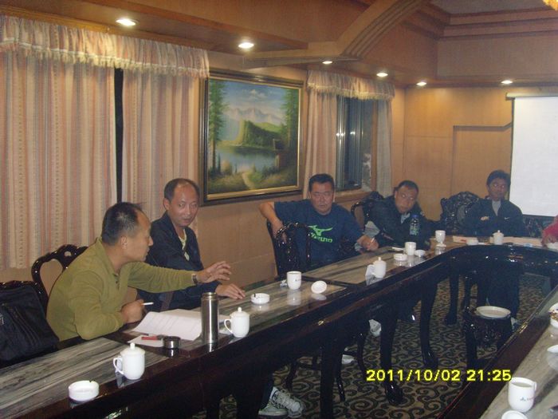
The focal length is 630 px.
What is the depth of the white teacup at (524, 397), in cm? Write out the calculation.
Endpoints: (522, 377), (522, 412)
True size ≈ 10.1 cm
Size in pixels = 412 - 377 = 35 px
Depth = focal length × true size / size in pixels = 630 × 10.1 / 35 = 181.8 cm
